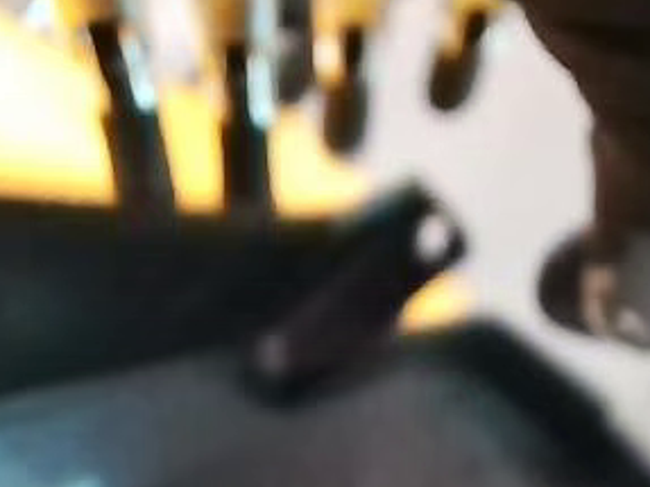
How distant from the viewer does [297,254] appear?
0.145 m

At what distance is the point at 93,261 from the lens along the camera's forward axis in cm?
9.3

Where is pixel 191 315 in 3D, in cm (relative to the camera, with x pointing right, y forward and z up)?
(-2.4, 12.3, -1.3)

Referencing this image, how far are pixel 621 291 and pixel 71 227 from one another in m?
0.068

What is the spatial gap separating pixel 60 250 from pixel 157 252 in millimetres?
16

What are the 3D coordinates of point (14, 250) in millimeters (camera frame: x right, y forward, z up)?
(-39, 83, -1)

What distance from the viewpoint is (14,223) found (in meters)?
0.081

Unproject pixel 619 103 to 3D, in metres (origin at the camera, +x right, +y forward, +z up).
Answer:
(0.026, 0.064, 0.012)

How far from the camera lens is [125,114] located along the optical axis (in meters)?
0.117

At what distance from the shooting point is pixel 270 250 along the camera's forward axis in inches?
5.10

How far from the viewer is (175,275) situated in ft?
0.357

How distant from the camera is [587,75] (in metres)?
0.064

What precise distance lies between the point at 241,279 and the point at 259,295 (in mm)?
11

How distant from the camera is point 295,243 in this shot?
0.141m

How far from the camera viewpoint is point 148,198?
0.330 ft
